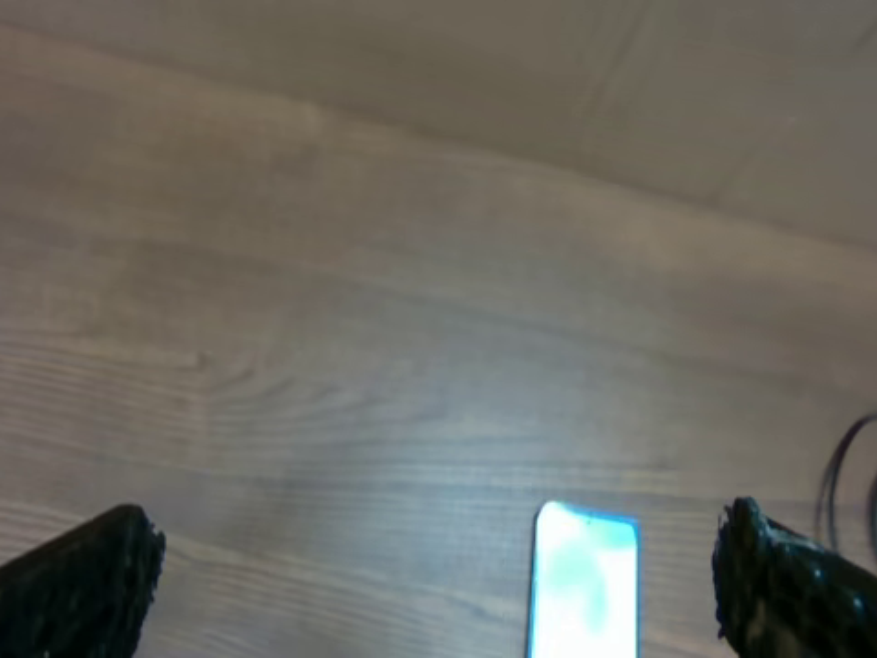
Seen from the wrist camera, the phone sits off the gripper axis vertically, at 10.7 inches down.
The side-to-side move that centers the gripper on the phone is 3.7 inches right.
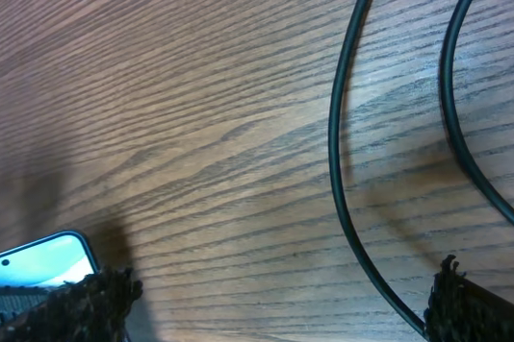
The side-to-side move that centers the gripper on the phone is 5.3 inches left.
